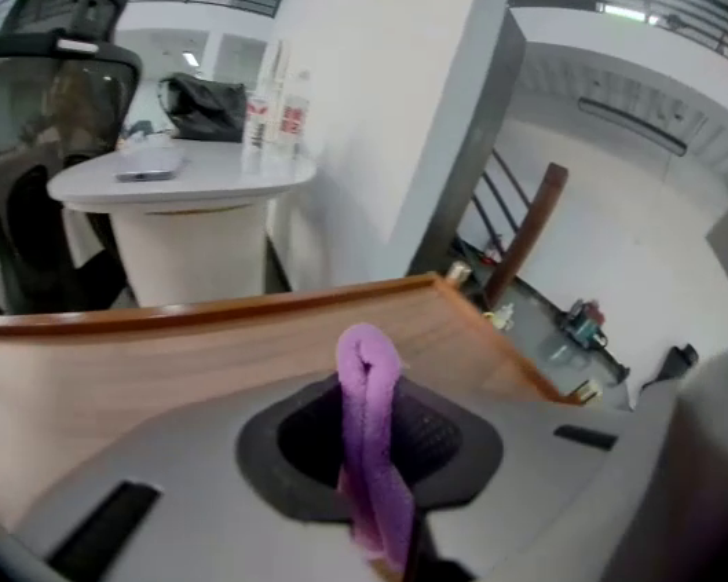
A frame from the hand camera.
The cloth at (370, 447) is at a depth of 9 cm.
Out of pixel (469, 130) and pixel (229, 392), the one further from the camera is pixel (469, 130).
Pixel (306, 352) appears at a camera distance of 17 cm.
